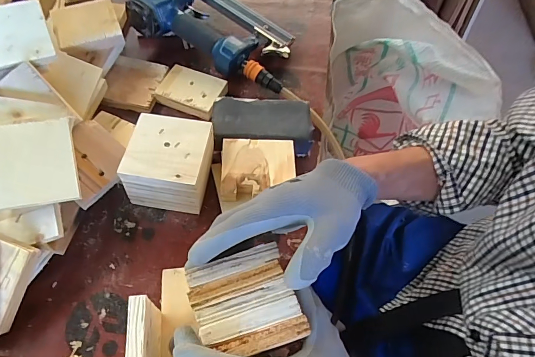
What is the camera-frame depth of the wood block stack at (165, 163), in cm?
44.2
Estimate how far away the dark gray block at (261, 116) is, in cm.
50.1
